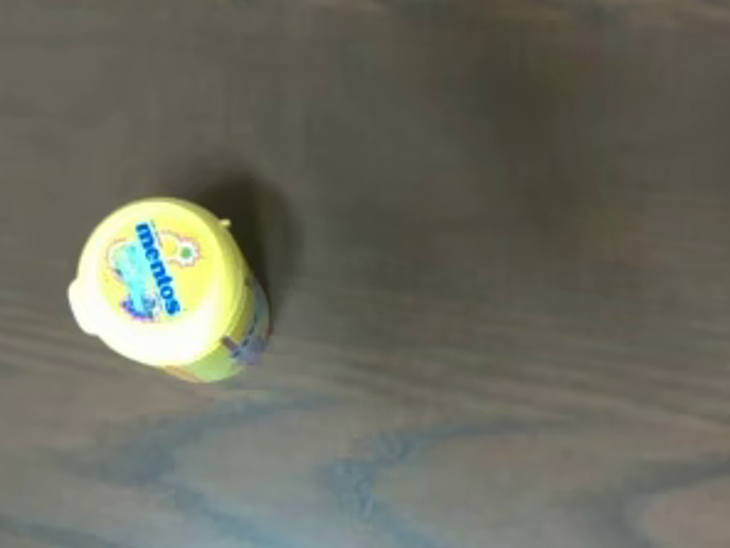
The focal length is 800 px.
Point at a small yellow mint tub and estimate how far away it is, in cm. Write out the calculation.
Position in the image: (166, 290)
Edge pixels: (142, 361), (214, 218)
Size in pixels = √((214 - 142)² + (361 - 218)²) = 160 px
Actual size ≈ 5.3 cm
Depth = focal length · actual size / size in pixels = 800 · 5.3 / 160 = 26.5 cm
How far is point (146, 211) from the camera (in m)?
0.265
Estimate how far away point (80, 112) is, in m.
0.366
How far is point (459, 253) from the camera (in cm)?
35.3
